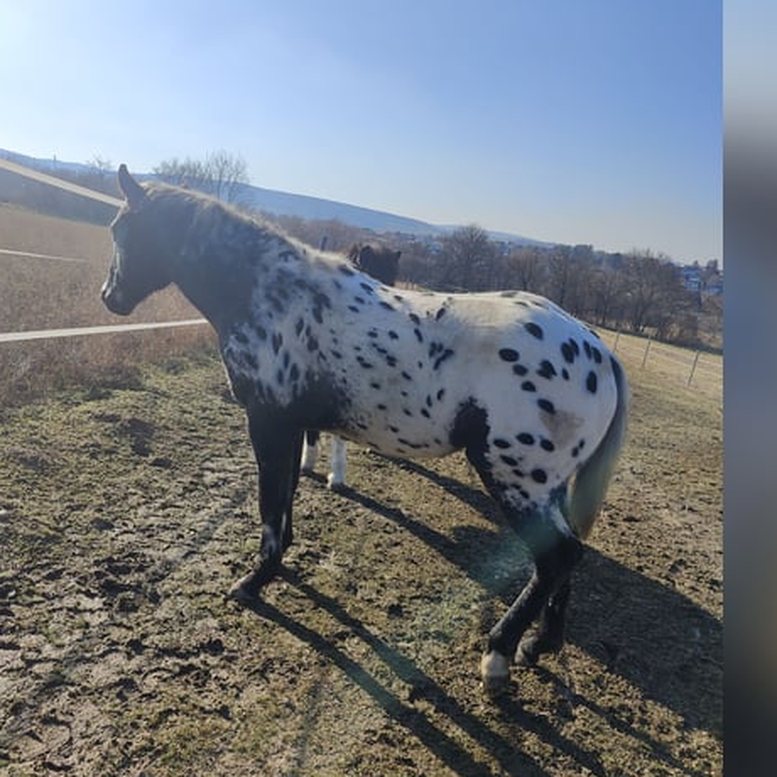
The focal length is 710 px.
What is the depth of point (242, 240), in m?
3.324
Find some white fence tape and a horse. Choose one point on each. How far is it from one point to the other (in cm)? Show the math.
White fence tape: pixel (93, 330), depth ≈ 450.0 cm
Horse: pixel (391, 387), depth ≈ 299.7 cm
Gap across the image ≈ 185.2 cm
Depth gap = 450.0 - 299.7 = 150.3 cm
Straight-line distance = sqrt(gap across the image^2 + depth gap^2) = sqrt(185.2^2 + 150.3^2) = 238.5 cm
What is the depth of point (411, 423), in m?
3.006
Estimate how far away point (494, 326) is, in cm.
288.2
